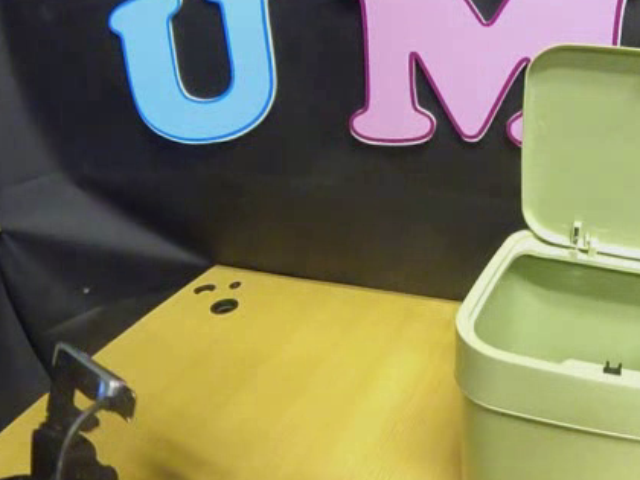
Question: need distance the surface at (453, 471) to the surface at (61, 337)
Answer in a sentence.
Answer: The estimated distance from the surface at (61, 337) to the surface at (453, 471) is 811 mm.

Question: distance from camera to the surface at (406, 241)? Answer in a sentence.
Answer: The surface at (406, 241) is at a depth of 708 mm.

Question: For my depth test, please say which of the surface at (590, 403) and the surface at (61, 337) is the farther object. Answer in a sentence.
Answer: Out of the surface at (590, 403) and the surface at (61, 337), the one further from the camera is the surface at (61, 337).

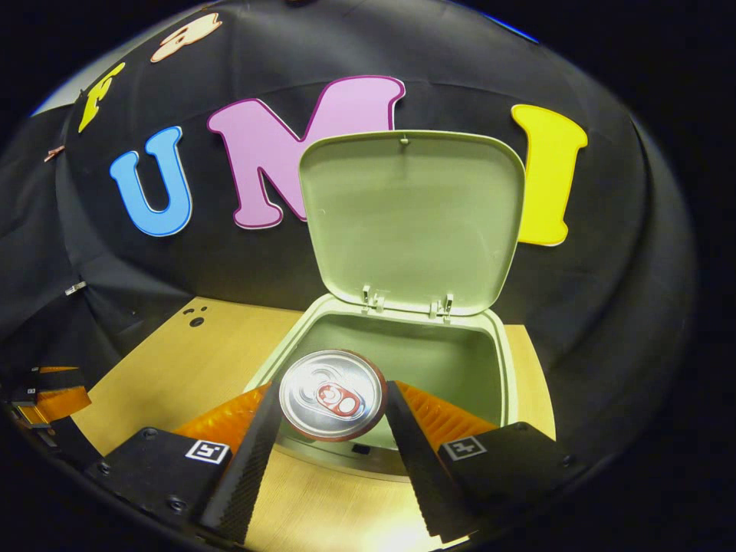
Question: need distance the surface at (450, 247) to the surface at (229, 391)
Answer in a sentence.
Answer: The estimated distance from the surface at (229, 391) to the surface at (450, 247) is 503 mm.

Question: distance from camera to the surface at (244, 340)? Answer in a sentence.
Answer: The surface at (244, 340) is at a depth of 548 mm.

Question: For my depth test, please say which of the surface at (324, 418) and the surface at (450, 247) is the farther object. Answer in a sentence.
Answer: Out of the surface at (324, 418) and the surface at (450, 247), the one further from the camera is the surface at (450, 247).

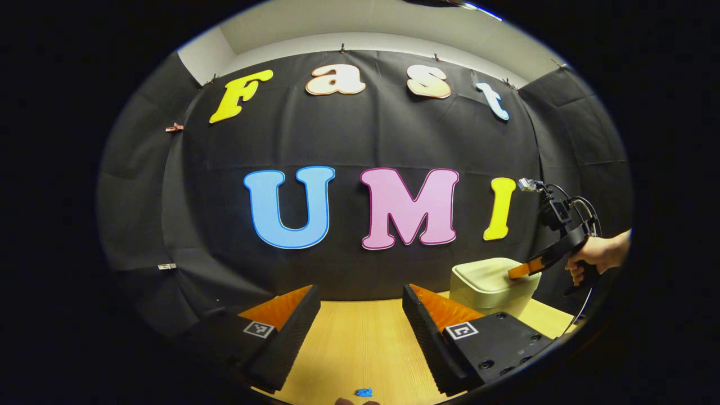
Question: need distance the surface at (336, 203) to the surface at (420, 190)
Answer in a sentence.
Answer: The estimated distance from the surface at (420, 190) to the surface at (336, 203) is 306 mm.

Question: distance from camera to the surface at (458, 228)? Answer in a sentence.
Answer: The surface at (458, 228) is at a depth of 634 mm.

